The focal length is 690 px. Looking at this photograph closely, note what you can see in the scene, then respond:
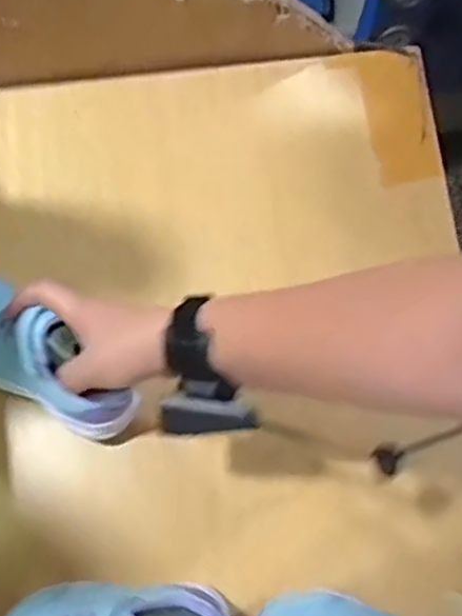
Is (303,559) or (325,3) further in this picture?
(325,3)

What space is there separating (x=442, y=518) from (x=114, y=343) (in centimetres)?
31.9

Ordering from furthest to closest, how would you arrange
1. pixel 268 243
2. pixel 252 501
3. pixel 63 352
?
pixel 268 243 → pixel 252 501 → pixel 63 352

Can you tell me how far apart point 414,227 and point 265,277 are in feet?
0.471

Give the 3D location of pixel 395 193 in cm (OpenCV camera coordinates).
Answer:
(15.3, -10.4, 67.4)

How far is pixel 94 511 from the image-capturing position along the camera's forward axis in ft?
1.920

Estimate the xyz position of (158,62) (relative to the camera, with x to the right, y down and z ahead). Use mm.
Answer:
(-73, -238, 716)

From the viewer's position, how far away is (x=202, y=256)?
2.177 ft

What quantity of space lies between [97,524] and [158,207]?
301 millimetres

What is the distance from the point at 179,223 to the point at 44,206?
0.129 metres

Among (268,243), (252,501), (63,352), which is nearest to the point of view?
(63,352)

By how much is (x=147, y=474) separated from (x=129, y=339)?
0.163 meters

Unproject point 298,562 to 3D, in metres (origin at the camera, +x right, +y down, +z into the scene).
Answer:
(0.059, 0.221, 0.574)

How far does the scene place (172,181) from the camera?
67.4 centimetres

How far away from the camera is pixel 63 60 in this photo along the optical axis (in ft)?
2.276

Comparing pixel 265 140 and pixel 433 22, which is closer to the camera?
pixel 265 140

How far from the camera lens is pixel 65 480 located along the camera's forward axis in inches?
23.23

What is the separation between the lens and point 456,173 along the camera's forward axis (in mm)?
1555

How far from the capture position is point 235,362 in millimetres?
455

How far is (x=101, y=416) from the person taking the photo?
556 millimetres

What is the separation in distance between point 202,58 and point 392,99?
0.626ft

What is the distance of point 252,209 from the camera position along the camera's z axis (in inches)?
26.46

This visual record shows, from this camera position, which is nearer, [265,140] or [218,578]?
[218,578]
